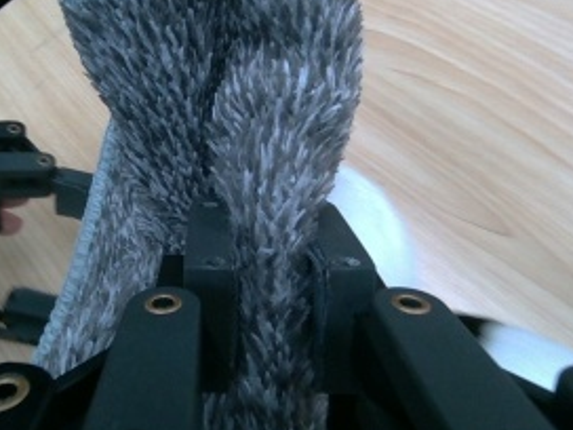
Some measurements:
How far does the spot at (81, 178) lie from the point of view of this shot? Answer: around 18.5cm
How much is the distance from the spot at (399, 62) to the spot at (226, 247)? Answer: around 24.2cm
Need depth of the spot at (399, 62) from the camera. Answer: around 28.7cm
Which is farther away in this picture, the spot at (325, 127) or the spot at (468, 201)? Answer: the spot at (468, 201)
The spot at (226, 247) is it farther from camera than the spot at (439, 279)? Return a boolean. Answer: false
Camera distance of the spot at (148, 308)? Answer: around 6.7cm
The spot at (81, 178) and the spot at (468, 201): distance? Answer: around 19.0cm
